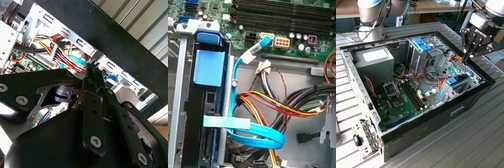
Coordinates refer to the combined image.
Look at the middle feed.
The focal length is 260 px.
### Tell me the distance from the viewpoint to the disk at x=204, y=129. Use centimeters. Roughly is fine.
20cm

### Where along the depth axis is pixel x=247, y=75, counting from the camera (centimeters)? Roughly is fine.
36cm

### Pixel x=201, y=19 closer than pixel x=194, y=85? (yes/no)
No

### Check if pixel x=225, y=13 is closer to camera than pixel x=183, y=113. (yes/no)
No

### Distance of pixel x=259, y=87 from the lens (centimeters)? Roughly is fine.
36cm

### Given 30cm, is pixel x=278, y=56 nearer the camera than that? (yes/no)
No

